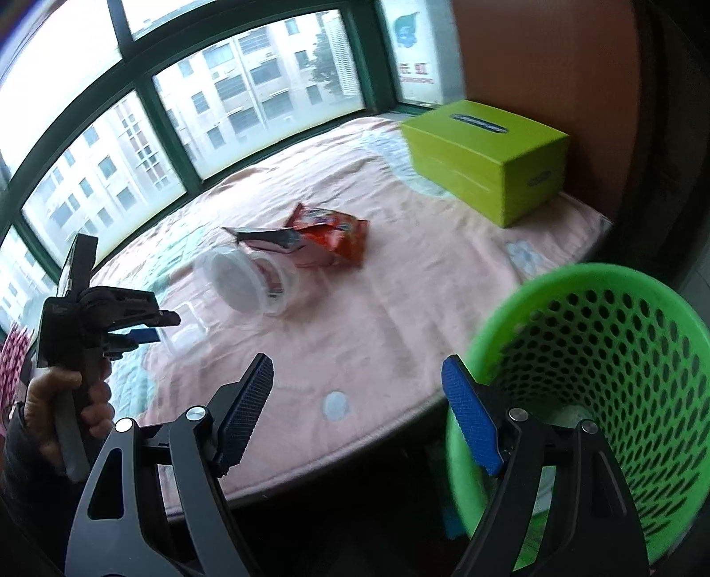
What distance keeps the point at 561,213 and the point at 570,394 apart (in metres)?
0.245

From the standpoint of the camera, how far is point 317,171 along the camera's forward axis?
20.12 inches

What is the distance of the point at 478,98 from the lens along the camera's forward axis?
34.5 centimetres

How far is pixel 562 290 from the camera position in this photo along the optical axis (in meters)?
0.197

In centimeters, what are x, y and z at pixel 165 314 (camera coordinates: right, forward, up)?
(-21.7, 25.3, -3.1)

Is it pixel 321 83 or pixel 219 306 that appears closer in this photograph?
pixel 219 306

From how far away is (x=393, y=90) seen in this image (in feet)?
2.336

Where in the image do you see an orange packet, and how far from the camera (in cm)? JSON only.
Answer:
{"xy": [337, 235], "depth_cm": 29.5}

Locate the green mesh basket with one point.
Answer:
(612, 355)

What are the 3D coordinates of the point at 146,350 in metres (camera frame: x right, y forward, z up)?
(-0.306, 0.303, -0.092)

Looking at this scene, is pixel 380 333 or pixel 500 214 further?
pixel 500 214

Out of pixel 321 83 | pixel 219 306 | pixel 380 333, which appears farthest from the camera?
pixel 321 83

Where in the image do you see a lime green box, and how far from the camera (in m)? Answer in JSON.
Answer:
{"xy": [488, 155], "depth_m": 0.237}

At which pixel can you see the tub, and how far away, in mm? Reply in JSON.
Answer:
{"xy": [242, 289], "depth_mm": 265}

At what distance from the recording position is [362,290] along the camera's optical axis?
0.908 ft

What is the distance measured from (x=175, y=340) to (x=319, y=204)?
0.969ft

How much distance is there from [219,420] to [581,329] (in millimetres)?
318

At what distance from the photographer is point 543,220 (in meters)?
0.274

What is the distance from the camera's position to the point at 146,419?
0.741ft

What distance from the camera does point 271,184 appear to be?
533mm

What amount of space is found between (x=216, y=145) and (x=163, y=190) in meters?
0.206
